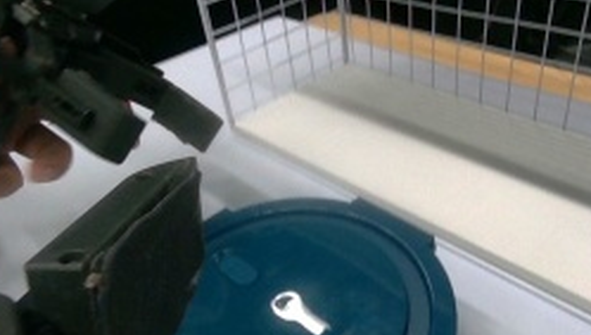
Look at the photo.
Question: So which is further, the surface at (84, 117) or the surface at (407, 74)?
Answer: Measured from the camera, the farther of the surface at (84, 117) and the surface at (407, 74) is the surface at (407, 74).

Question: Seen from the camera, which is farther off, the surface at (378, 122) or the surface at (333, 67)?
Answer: Of the surface at (378, 122) and the surface at (333, 67), the more remote from the camera is the surface at (333, 67).

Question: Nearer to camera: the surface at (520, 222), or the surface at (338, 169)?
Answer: Between the surface at (520, 222) and the surface at (338, 169), the one more in the foreground is the surface at (520, 222).

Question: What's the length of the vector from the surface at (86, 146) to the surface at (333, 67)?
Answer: The surface at (333, 67) lies at a distance from the surface at (86, 146) of about 35.7 centimetres.

